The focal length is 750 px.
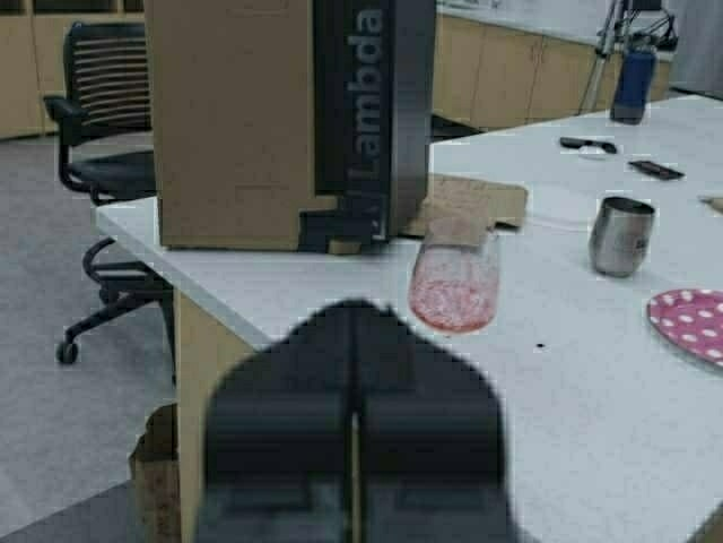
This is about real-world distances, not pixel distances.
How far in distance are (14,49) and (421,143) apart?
3590 millimetres

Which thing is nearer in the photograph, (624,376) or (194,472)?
(624,376)

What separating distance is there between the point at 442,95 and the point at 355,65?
412.1cm

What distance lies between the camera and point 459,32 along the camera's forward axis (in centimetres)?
472.3

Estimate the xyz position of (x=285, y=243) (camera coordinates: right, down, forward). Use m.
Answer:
(-0.118, -0.075, 1.045)

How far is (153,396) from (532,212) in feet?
4.29

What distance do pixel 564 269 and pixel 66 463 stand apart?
4.513ft

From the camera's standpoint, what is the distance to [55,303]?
2.58 metres

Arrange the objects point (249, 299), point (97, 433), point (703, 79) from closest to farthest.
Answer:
point (249, 299), point (97, 433), point (703, 79)

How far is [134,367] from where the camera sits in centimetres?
227.9

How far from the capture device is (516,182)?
57.70 inches

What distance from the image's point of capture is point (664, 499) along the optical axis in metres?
0.68

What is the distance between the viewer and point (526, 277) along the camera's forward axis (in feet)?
3.52

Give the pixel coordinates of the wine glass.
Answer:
(454, 286)

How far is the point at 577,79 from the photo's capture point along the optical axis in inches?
166.68

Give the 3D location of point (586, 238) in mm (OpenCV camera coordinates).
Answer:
(354, -97, 1229)

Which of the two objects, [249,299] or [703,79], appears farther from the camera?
[703,79]

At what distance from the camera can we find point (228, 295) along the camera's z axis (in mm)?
941
